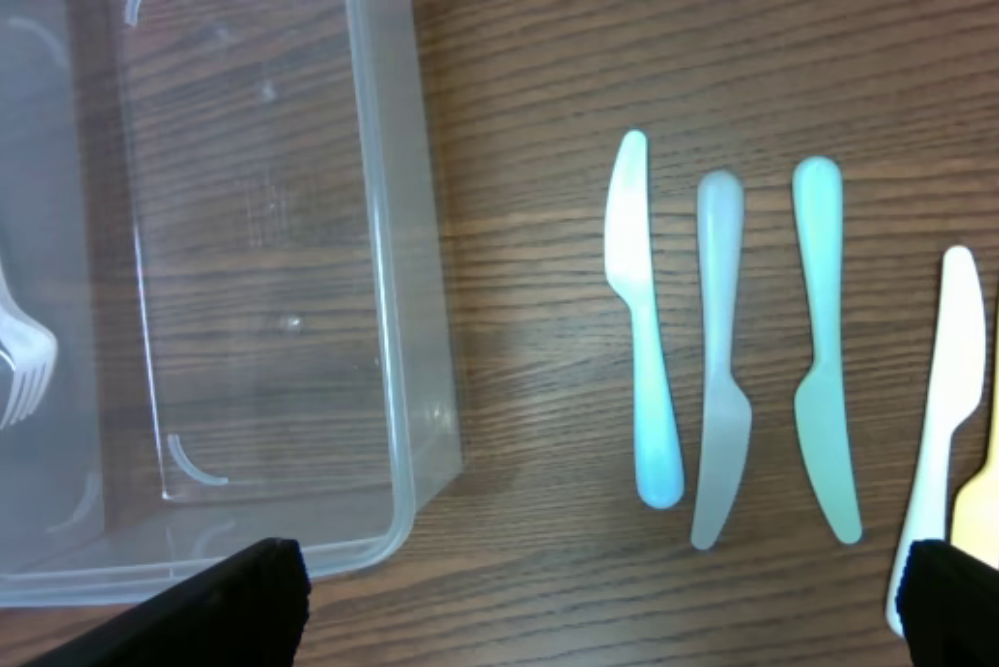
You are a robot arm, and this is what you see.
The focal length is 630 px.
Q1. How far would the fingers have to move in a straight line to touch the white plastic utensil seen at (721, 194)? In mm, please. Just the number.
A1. 233

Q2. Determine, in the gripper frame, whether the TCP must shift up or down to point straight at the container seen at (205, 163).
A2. up

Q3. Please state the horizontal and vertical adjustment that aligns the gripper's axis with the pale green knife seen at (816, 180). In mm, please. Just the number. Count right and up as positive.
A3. (101, 20)

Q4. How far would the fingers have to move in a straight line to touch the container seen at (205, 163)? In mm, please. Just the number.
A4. 330

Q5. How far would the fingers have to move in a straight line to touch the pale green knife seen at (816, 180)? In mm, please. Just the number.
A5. 245

